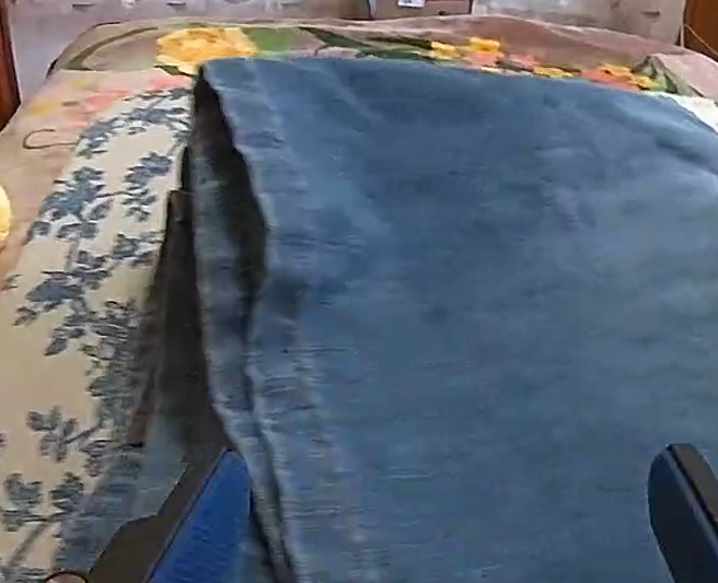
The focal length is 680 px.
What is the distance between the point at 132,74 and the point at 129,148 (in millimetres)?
851

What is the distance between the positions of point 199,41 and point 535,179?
4.054ft

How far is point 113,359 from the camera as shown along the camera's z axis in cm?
24.6

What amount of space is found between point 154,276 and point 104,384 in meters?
0.063

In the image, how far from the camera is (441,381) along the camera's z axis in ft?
0.517

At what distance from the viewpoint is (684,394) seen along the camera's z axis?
0.502 feet

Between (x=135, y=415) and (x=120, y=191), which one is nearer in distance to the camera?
(x=135, y=415)

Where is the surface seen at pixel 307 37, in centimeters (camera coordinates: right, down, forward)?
(-11.7, -52.4, 133.9)

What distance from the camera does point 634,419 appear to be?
149 mm

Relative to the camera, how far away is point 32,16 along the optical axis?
1.937 metres

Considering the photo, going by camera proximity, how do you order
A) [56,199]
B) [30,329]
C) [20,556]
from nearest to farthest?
[20,556]
[30,329]
[56,199]

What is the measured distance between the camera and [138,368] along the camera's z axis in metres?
0.242

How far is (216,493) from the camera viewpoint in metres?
0.103

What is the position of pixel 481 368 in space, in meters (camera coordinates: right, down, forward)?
(0.029, 0.018, 0.160)

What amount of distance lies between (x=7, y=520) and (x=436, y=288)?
153 mm

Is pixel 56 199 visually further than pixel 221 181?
Yes

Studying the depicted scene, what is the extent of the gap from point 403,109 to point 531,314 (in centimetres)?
8.6

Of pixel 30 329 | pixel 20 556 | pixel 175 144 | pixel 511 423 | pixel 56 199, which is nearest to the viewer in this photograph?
pixel 511 423

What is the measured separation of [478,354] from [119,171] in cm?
26.5

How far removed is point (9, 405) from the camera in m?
0.224

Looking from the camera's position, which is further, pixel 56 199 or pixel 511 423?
pixel 56 199

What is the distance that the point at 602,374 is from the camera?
6.27 inches

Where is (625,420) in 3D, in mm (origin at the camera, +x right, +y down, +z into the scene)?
(62, 31, 149)
